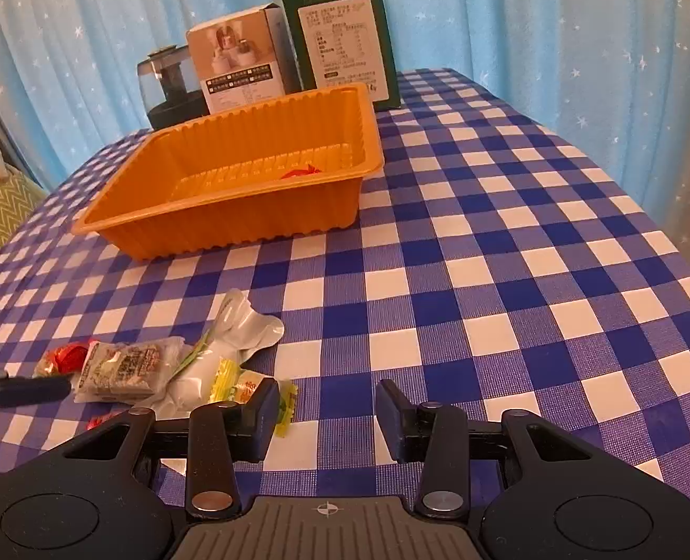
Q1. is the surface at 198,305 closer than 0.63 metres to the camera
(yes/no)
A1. yes

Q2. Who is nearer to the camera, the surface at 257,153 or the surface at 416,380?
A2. surface at 416,380

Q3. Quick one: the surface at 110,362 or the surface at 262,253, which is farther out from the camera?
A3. surface at 262,253

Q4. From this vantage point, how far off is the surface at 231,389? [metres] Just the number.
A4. 0.19

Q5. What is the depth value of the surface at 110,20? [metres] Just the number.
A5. 0.75

